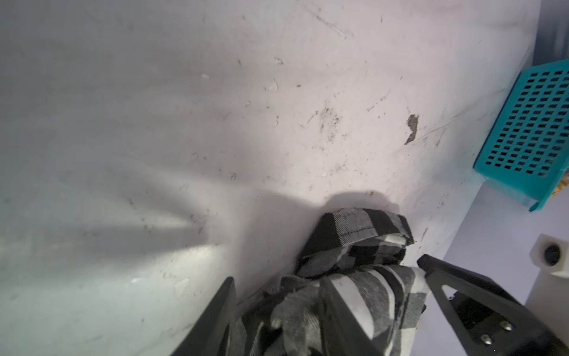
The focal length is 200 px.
- Along the approach axis only, how far from the fingertips to the cloth located at [358, 241]?
- 2.2 in
- What lateral offset do the fingertips have to make up to be aligned with the cloth located at [358, 241]?
- right by 2.5 in
